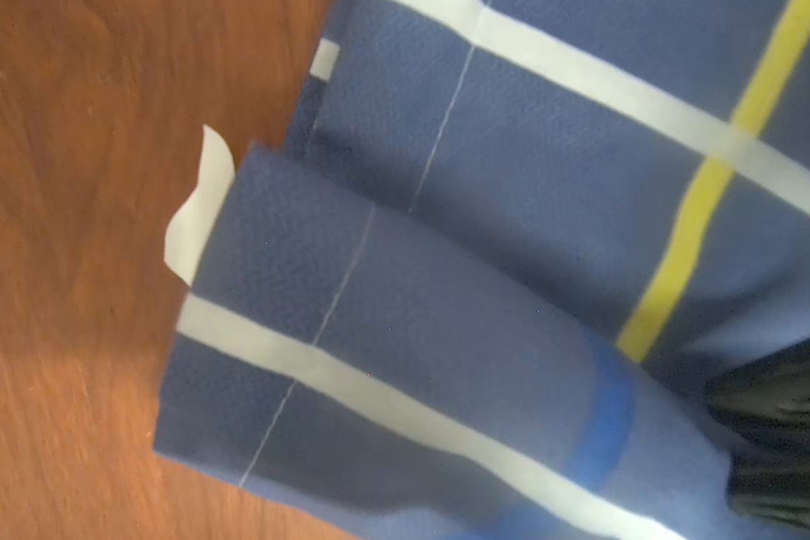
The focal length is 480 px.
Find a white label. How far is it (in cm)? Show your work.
Location: (199, 205)
Endpoints: (175, 273), (223, 139)
Size in pixels = √((223 − 175)² + (273 − 139)²) = 142 px
True size ≈ 3.8 cm
Depth = focal length × true size ÷ size in pixels = 480 × 3.8 ÷ 142 = 12.8 cm
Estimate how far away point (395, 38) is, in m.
0.120
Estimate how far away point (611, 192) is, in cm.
12.4
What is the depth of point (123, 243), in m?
0.137
